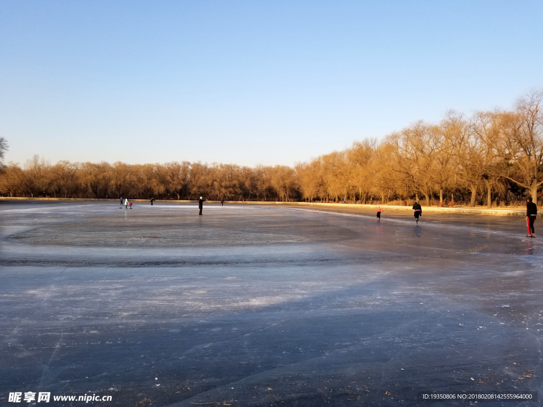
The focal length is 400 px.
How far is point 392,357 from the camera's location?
159 inches

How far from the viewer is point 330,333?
4742 millimetres

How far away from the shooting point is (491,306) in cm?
600

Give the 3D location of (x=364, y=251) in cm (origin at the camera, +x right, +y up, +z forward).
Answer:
(292, -151, 1244)

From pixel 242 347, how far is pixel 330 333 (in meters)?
1.12

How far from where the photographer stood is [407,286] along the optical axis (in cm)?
745

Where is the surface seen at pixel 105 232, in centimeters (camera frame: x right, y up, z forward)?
(-735, -130, 1752)

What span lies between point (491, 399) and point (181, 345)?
2.99 meters

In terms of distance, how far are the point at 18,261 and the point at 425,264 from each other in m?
10.3

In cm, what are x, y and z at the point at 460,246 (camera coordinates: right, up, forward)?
(659, -149, 1382)

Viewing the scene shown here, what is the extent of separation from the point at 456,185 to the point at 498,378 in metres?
56.7

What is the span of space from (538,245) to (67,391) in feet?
50.6

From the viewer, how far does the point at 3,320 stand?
202 inches

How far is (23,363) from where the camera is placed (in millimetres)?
3844

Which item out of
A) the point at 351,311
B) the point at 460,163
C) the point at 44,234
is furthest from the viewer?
the point at 460,163

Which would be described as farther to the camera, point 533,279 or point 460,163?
point 460,163

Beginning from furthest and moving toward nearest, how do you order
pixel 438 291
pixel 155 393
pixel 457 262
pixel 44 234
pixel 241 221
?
pixel 241 221, pixel 44 234, pixel 457 262, pixel 438 291, pixel 155 393

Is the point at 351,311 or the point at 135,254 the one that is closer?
the point at 351,311

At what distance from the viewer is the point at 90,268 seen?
9094 mm

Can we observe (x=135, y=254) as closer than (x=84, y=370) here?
No

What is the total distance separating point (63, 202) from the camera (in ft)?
249

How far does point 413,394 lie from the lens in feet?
10.9

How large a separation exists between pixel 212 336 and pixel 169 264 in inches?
215
